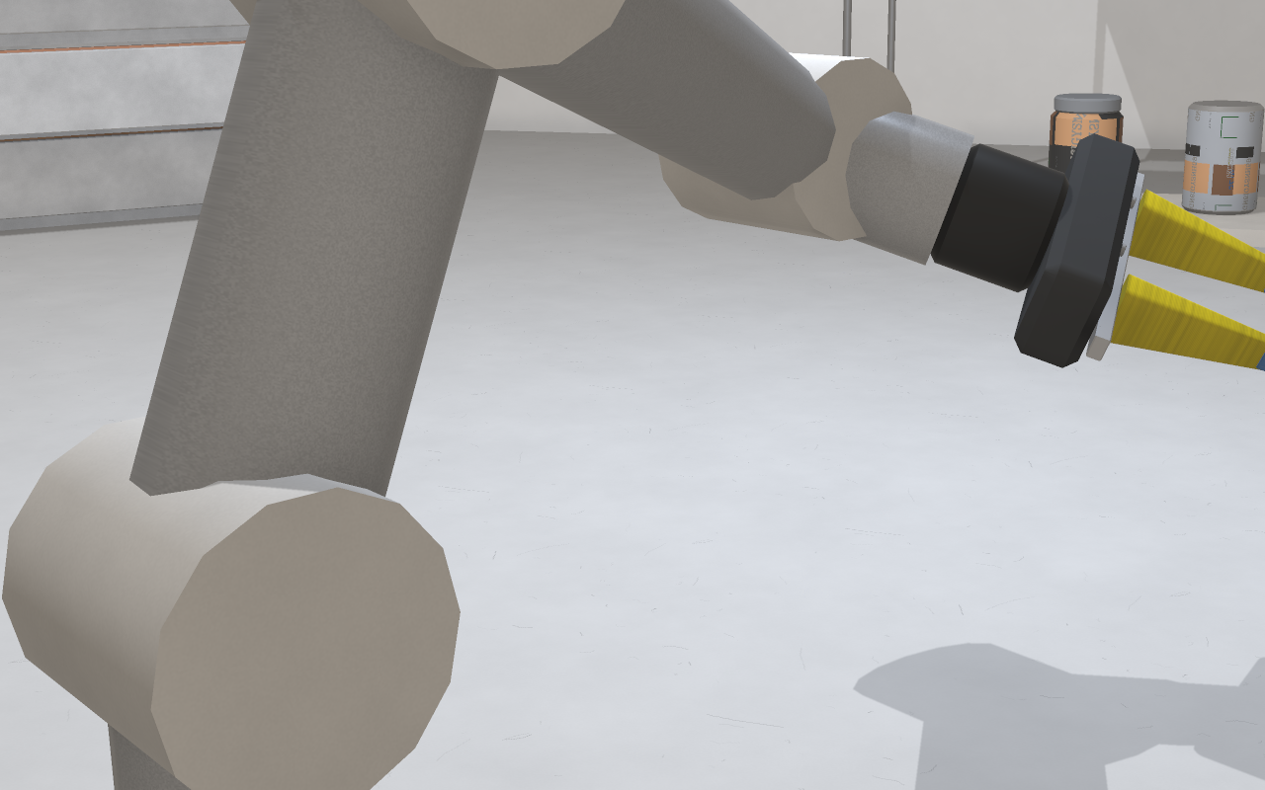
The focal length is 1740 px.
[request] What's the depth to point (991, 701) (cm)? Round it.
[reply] approximately 72 centimetres
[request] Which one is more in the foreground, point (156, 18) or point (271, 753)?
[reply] point (271, 753)
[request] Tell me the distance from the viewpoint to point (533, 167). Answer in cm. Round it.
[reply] approximately 233 centimetres
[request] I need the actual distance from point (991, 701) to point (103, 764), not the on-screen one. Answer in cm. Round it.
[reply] approximately 36 centimetres
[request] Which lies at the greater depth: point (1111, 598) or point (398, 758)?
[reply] point (1111, 598)
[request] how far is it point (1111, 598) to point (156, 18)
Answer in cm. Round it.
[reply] approximately 141 centimetres
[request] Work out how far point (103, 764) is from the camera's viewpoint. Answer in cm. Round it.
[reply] approximately 67 centimetres
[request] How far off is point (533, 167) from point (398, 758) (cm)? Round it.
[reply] approximately 200 centimetres
